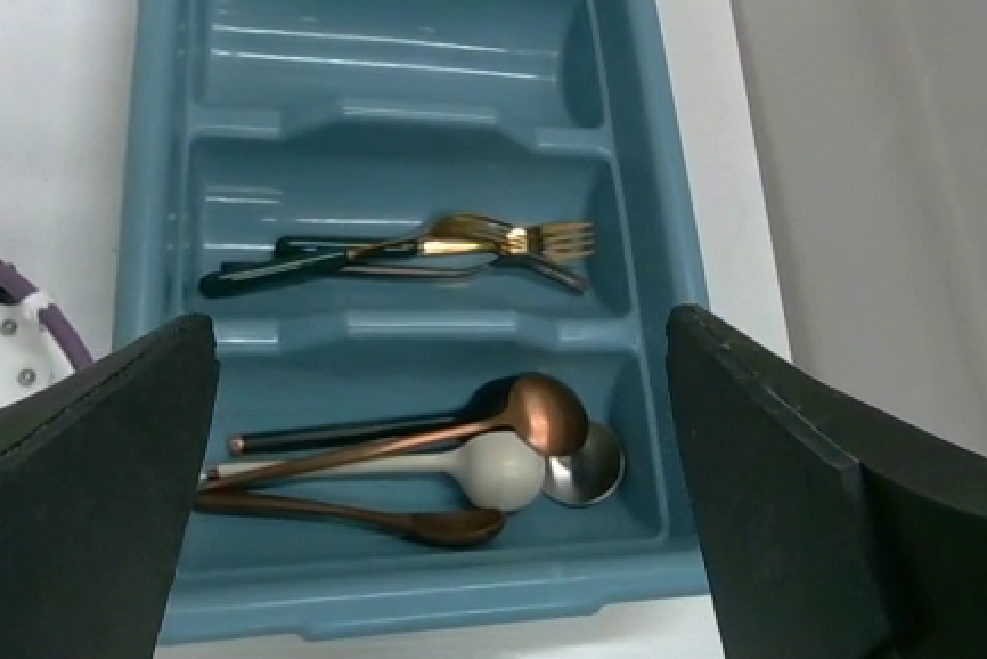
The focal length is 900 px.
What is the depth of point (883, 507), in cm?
7.1
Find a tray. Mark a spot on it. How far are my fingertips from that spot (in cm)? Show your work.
Where the fingertips would meet: at (440, 328), depth: about 14.9 cm
Tray: at (400, 28), depth: about 57.5 cm
Ahead = object depth - fingertip depth = 57.5 - 14.9 = 42.6 cm
Right of the fingertips: about -4.0 cm
Down from the fingertips: about -13.6 cm
Straight-line distance = sqrt(ahead^2 + right^2 + down^2) = sqrt(42.6^2 + (-4.0)^2 + (-13.6)^2) = 44.9 cm
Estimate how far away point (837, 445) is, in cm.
8.6
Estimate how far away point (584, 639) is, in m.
0.487
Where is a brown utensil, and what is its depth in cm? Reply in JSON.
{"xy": [459, 525], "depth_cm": 45.6}
